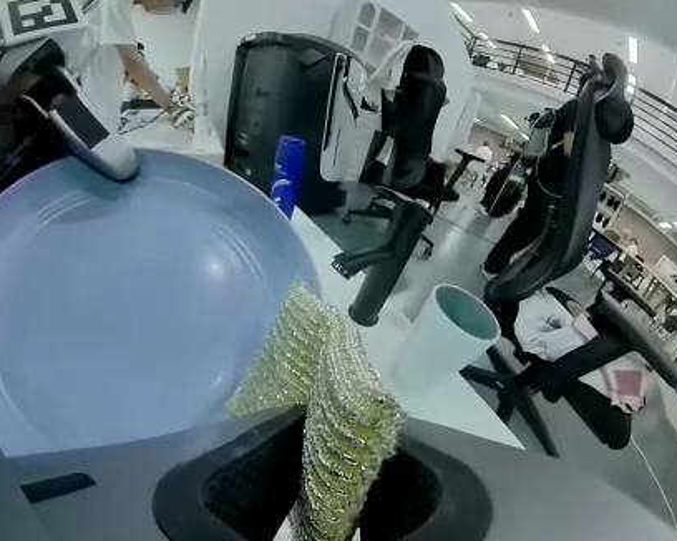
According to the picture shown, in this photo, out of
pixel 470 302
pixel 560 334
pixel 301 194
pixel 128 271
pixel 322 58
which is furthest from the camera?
pixel 301 194

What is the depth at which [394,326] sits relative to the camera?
1.184 feet

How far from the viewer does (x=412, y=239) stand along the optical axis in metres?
0.28

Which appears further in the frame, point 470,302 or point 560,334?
point 560,334

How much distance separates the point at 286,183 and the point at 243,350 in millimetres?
332

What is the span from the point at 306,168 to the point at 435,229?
1.28 meters

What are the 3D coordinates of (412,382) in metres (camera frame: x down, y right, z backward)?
(0.126, 0.085, -0.264)

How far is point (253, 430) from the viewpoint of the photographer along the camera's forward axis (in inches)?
2.82

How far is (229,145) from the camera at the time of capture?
1.49m

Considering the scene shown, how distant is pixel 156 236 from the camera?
0.578 feet

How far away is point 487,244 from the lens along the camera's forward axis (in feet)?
7.52

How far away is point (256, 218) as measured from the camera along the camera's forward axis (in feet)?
0.66

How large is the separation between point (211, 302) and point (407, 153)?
139.8cm

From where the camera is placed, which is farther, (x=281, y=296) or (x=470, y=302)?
(x=470, y=302)

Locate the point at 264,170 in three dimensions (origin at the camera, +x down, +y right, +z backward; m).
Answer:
(-0.585, -0.421, -1.371)

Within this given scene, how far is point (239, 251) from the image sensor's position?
19.9cm

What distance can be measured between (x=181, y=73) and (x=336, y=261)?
2780 millimetres
